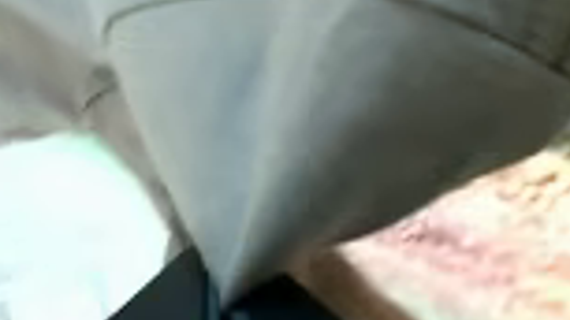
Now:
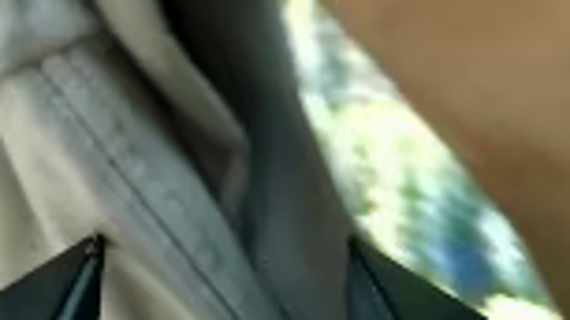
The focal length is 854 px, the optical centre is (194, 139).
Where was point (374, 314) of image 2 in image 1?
on the gripper
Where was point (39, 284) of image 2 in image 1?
on the gripper
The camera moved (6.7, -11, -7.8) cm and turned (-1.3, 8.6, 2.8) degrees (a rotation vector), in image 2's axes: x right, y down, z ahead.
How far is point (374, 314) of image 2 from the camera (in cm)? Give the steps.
In image 1: it moves with the camera, so can't triangulate
Estimated depth ≈ 14.7 cm
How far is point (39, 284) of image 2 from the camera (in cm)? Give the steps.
In image 1: it moves with the camera, so can't triangulate
Estimated depth ≈ 13.5 cm
